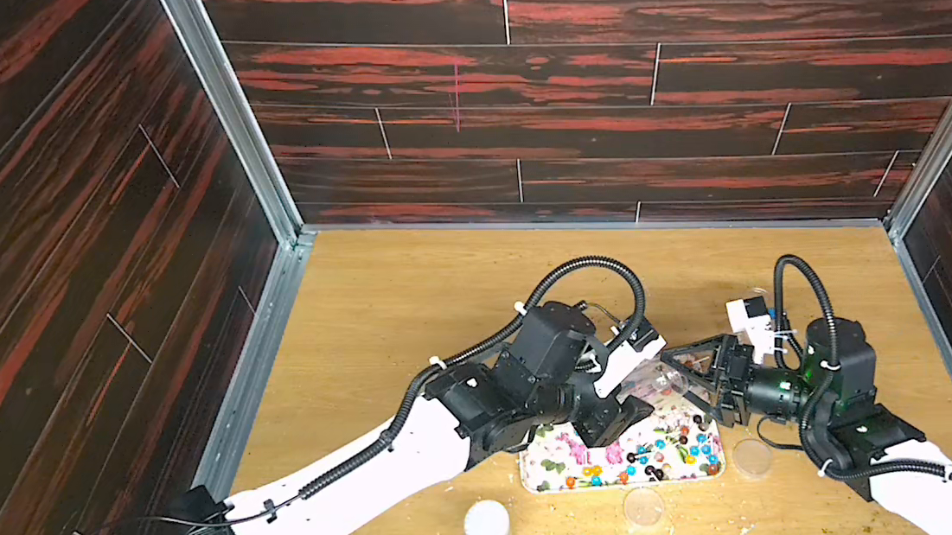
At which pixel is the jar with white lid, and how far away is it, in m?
(487, 522), 0.762 m
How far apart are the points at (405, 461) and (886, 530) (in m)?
0.705
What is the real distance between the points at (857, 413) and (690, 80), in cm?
57.7
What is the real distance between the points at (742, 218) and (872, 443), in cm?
69.9
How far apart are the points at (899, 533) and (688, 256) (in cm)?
55.2
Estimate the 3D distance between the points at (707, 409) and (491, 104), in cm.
58.7
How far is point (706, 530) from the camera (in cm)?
86.8
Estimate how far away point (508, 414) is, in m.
0.548
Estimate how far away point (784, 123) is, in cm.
106.5
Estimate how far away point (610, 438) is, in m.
0.684
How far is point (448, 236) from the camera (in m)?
1.211
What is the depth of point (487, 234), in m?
1.211
